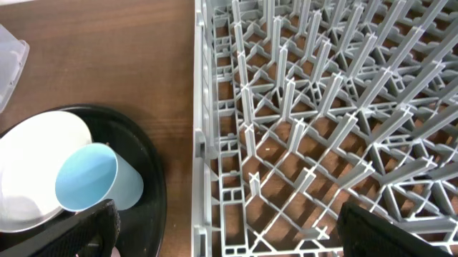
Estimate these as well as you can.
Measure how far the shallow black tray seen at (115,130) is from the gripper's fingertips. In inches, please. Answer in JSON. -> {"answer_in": 13.4}
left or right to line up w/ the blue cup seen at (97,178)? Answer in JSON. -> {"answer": "left"}
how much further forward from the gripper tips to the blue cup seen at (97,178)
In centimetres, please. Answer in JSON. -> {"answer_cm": 17.8}
